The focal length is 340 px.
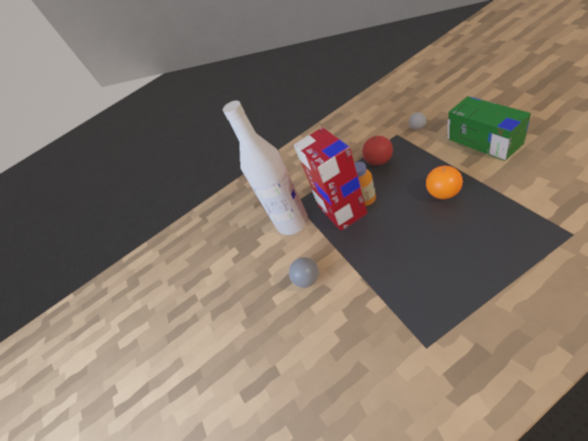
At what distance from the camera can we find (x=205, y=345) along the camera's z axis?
2.078 feet

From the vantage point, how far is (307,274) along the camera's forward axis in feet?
1.977

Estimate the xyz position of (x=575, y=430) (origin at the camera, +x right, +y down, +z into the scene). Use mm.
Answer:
(885, 660, 1061)

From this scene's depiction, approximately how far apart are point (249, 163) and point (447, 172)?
36.7 centimetres

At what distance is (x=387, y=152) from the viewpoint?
0.740 meters

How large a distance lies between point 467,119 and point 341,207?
315 mm

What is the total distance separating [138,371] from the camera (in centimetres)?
64.6

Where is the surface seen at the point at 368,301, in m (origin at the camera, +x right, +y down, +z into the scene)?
(0.129, 0.141, 0.584)

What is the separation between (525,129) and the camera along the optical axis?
0.655 meters

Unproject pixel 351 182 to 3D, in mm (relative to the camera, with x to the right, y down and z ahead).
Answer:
(107, -71, 627)

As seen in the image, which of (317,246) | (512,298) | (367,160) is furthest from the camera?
(367,160)

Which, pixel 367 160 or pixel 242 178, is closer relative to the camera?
pixel 367 160

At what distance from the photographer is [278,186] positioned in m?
0.636

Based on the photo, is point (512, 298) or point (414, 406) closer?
point (414, 406)

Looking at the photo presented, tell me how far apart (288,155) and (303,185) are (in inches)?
5.28

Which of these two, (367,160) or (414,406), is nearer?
(414,406)

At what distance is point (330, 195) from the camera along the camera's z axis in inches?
24.45

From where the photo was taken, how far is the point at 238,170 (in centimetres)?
251.3

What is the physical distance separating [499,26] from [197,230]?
1029 mm

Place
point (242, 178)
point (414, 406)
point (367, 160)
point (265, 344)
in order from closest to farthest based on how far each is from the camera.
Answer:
point (414, 406), point (265, 344), point (367, 160), point (242, 178)

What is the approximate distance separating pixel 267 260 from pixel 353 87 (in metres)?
2.367

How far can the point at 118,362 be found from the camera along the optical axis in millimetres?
673

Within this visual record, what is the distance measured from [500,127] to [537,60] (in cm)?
36.5
